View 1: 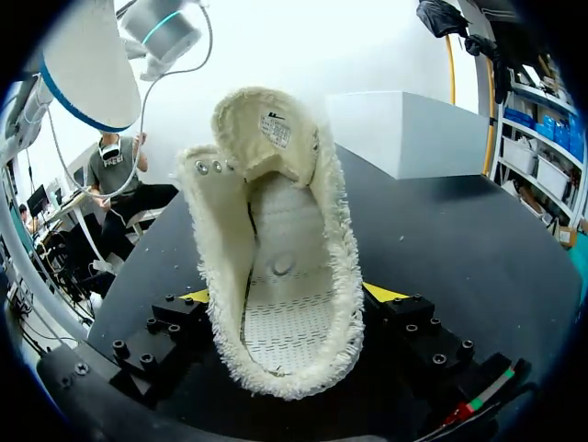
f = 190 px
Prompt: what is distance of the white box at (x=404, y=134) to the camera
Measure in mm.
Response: 232

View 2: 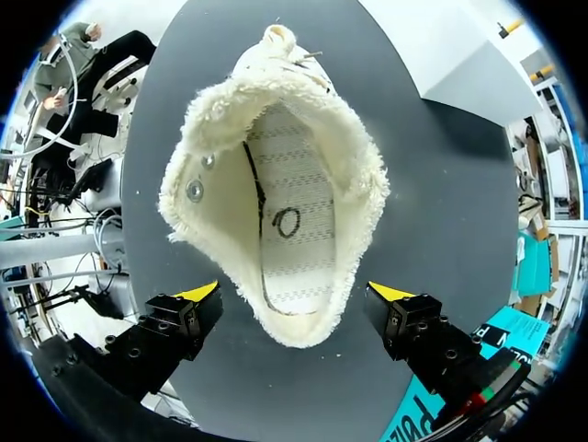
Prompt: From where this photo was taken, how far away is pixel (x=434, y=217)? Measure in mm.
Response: 178

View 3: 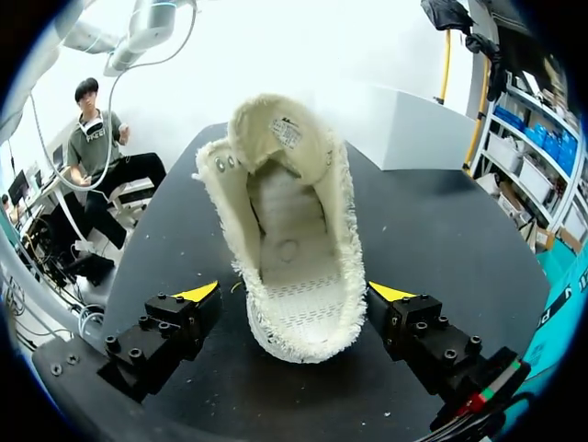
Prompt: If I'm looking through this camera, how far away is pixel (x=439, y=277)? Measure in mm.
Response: 148

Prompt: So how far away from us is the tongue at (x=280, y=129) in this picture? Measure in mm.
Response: 140

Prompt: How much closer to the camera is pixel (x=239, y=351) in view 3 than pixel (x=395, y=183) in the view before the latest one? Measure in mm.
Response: 67

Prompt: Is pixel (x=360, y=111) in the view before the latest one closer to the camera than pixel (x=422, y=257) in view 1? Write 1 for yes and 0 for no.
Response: 0

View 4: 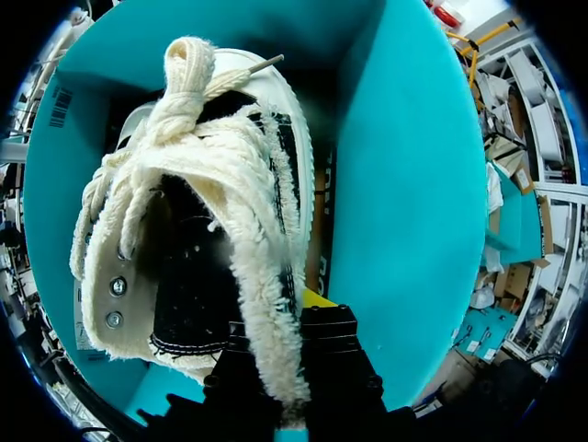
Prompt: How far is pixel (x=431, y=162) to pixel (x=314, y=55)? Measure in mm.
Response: 159

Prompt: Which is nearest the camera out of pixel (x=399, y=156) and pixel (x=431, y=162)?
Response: pixel (x=431, y=162)

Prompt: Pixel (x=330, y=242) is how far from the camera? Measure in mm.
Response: 177

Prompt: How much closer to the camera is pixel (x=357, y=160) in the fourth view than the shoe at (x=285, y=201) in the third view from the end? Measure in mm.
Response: 26

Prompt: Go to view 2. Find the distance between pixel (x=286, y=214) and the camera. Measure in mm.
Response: 160

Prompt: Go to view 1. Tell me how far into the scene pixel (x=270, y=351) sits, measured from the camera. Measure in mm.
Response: 82

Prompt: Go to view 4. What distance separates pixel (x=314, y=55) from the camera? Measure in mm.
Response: 140

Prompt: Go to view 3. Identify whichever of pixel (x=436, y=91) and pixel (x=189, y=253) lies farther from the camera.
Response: pixel (x=436, y=91)

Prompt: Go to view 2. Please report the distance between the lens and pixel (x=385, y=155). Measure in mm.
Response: 175

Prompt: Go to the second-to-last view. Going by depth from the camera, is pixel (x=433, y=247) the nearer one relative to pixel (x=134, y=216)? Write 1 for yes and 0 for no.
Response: 1

